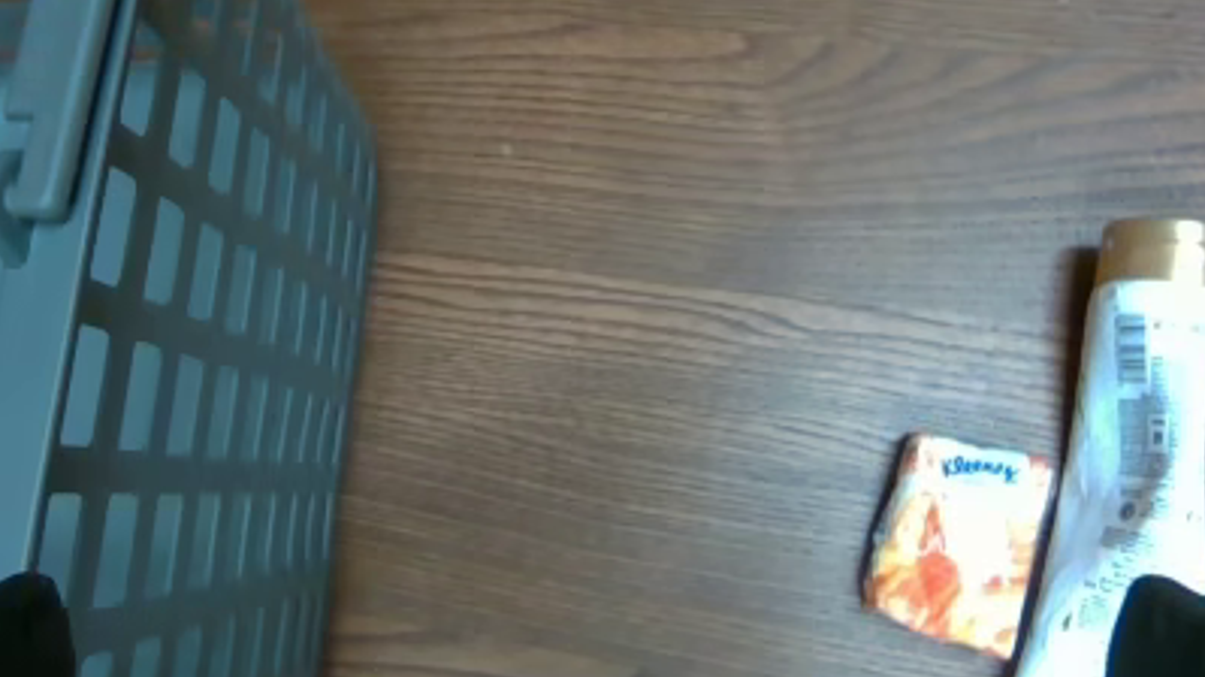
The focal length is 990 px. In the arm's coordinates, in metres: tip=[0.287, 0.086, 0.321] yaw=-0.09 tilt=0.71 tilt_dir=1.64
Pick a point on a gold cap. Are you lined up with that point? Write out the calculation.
Gold cap: at (1164, 249)
Going straight down, the gripper lands at: (677, 550)
Error right in the image ≈ 0.184 m
Error up in the image ≈ 0.111 m
Image right, in the arm's axes = (cos(yaw), sin(yaw)) = (cos(-0.09), sin(-0.09)) = (0.996, -0.090)
Image up, in the arm's axes = (-sin(yaw), cos(yaw)) = (0.090, 0.996)
Move = error right · image right + error up · image up = 0.184 · (0.996, -0.090) + 0.111 · (0.090, 0.996) = (0.193, 0.094) m
New position = tip + move = (0.287, 0.086) + (0.193, 0.094) = (0.480, 0.180) m
Distance to move = √(0.193² + 0.094²) = 0.215 m
Lined up (within 0.02 m)? 0.215 ≥ 0.02, so no
